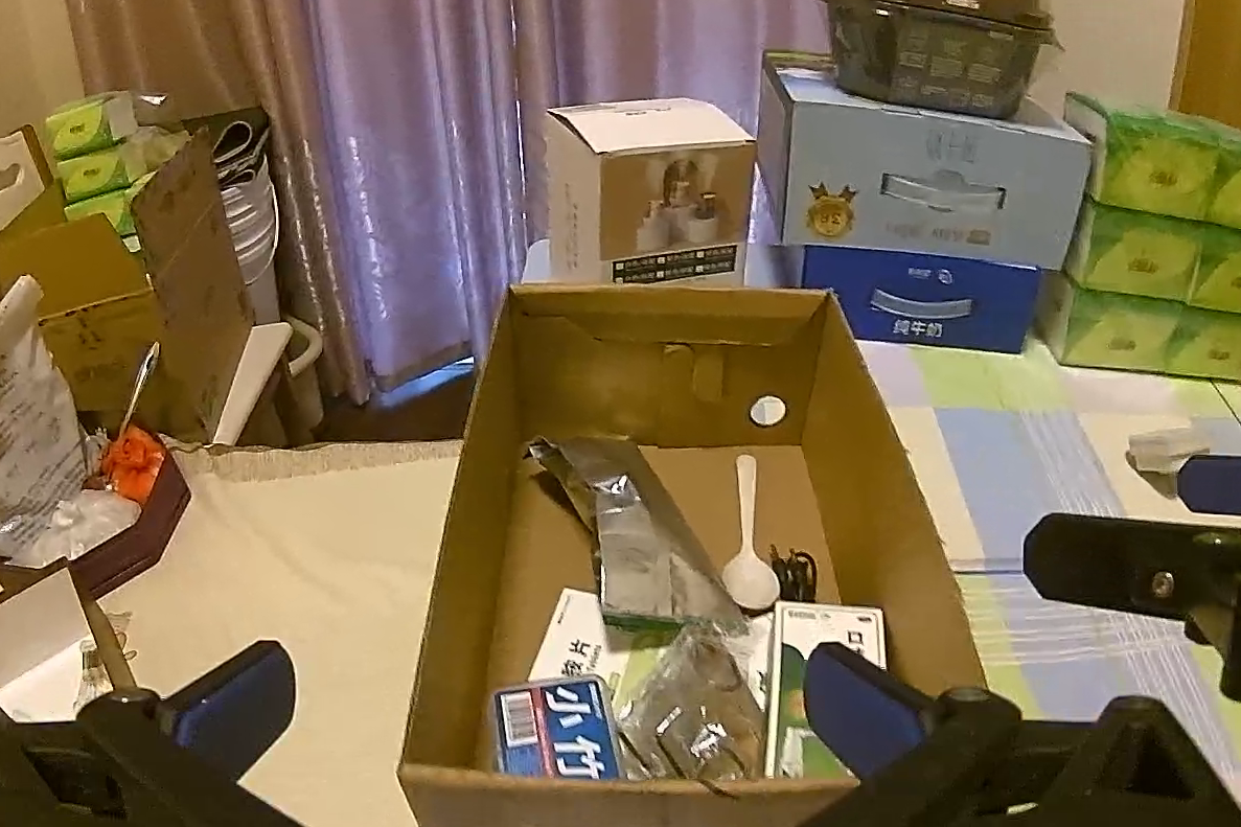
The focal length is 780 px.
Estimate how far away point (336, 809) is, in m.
0.627
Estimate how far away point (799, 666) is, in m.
0.342
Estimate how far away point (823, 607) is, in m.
0.366
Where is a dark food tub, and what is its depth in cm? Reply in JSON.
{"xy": [935, 13], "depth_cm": 45.7}
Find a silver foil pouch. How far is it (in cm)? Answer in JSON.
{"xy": [652, 546], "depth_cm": 40.9}
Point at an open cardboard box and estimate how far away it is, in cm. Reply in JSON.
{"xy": [454, 546], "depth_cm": 33.6}
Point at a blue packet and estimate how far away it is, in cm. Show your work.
Location: (558, 729)
Edges: (493, 736), (612, 727)
Apparent size = sqrt((612 - 493)**2 + (736 - 727)**2) = 119 px
Actual size ~ 5.2 cm
Distance = focal length * actual size / apparent size = 780 * 5.2 / 119 = 34.1 cm
